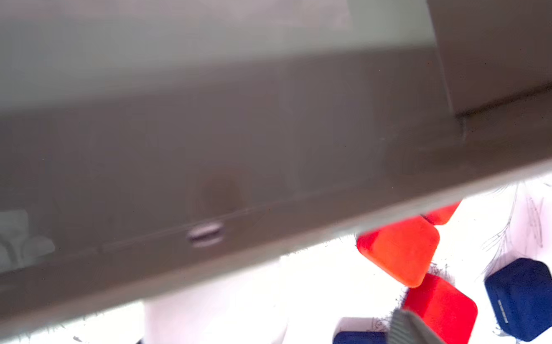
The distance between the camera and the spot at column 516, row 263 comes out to 26.0 centimeters.
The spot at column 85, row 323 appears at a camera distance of 20.4 centimeters.
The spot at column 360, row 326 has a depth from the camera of 23.7 centimeters.
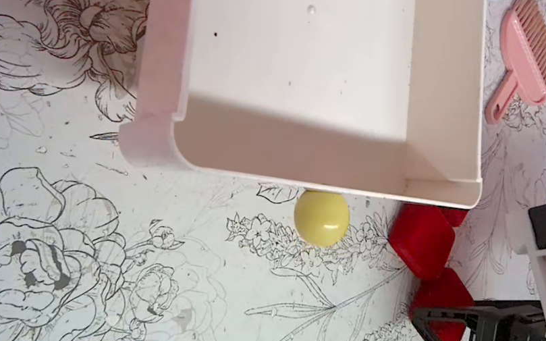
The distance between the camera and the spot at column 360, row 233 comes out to 38.5 centimeters.
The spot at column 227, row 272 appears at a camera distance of 31.5 centimeters.
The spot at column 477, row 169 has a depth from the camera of 26.0 centimeters.
